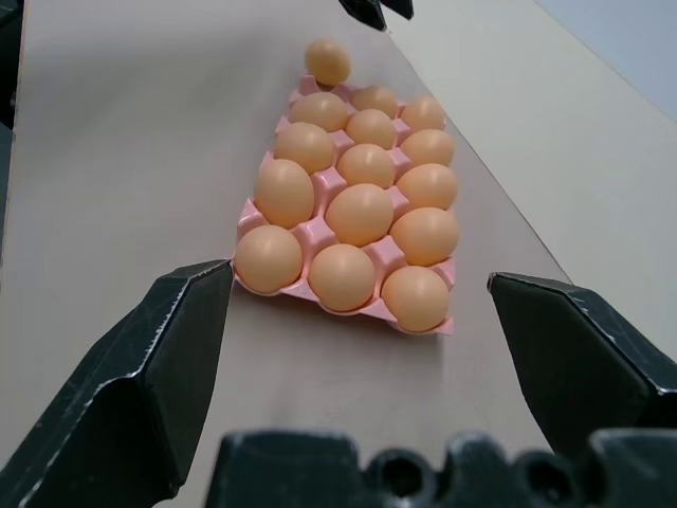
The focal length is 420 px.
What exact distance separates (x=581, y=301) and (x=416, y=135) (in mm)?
276

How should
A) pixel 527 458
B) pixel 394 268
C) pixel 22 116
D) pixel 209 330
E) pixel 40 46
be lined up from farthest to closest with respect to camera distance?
1. pixel 40 46
2. pixel 22 116
3. pixel 394 268
4. pixel 209 330
5. pixel 527 458

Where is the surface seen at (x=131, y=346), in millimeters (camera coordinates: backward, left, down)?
(-61, 30, 14)

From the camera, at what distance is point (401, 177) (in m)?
0.317

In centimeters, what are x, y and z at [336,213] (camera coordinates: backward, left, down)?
(-26.3, -0.1, -2.4)

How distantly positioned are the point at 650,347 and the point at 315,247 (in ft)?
0.638

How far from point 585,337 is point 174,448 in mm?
68

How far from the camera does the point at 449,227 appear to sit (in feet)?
0.872

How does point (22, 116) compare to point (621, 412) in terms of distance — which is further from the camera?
point (22, 116)

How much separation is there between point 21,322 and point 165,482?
198mm

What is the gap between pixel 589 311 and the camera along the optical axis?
0.070 meters

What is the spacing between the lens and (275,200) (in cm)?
25.6

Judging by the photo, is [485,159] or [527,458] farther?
[485,159]

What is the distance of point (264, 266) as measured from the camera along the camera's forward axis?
223 millimetres

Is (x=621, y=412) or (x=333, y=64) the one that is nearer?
(x=621, y=412)

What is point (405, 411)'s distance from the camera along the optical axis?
22.4cm

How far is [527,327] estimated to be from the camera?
87 mm

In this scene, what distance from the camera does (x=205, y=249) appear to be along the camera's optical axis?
268mm

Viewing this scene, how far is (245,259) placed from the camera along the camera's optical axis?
225 millimetres

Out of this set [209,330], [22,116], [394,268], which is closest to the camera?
[209,330]

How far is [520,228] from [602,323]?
308 millimetres

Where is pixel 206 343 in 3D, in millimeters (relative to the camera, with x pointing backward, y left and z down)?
(-82, 25, 18)

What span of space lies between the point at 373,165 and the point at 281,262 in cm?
10.3
